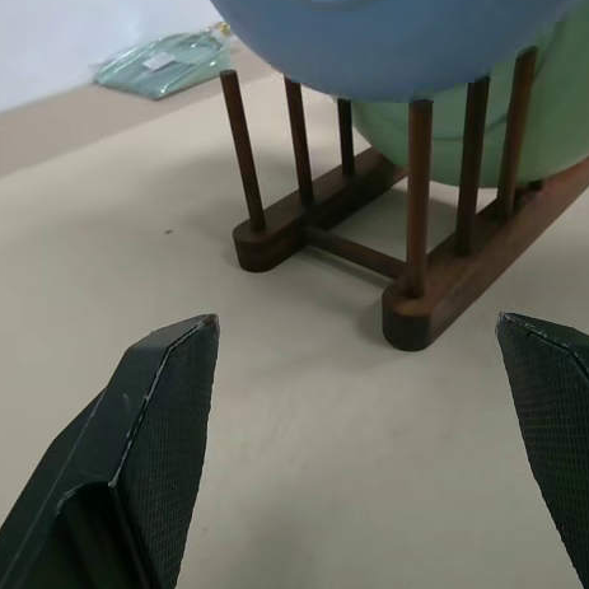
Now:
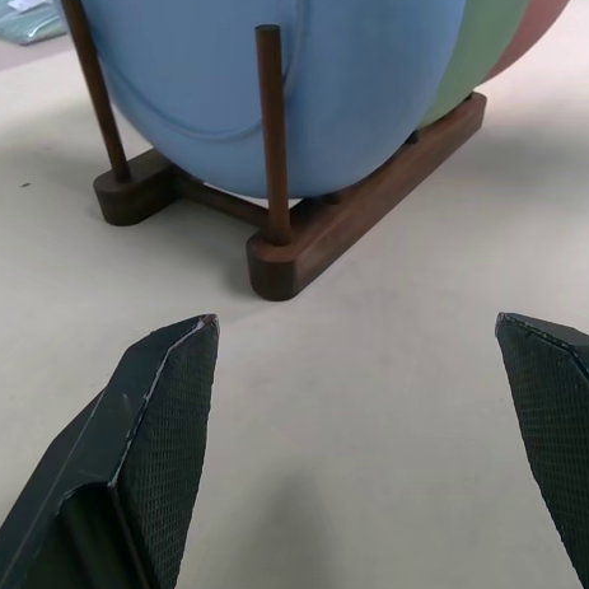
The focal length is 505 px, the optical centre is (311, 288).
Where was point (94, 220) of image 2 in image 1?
[230, 267]
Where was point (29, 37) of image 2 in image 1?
[161, 92]
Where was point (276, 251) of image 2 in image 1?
[412, 304]
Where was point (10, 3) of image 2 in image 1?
[144, 62]
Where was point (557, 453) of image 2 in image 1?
on the gripper
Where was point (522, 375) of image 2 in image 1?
on the gripper
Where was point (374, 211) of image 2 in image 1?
[500, 264]
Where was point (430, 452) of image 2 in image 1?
hidden
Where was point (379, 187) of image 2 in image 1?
[506, 241]
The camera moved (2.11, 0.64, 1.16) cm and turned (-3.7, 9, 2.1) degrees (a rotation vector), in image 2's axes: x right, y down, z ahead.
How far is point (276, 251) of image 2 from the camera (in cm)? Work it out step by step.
Match in image 1: (412, 304)
Lens distortion: small
Corrected for the turn = (412, 304) rotated by (3.7, -9, -2.1) degrees = (331, 269)
Shift in x = 331 - 276 = 55 px
Pixels from centre = 331 - 311 = 20 px
Depth = (focal length · move right - pixels from centre · move ahead) / shift = (505 · 2.11 - 20 · 1.16) / 55 = (1065.55 - 23.2) / 55 = 1042.35 / 55 = 19.0 cm
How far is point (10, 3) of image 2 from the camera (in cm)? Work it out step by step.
Match in image 1: (144, 62)
Lens distortion: too large to triangulate
Estimated depth ≈ 51.3 cm
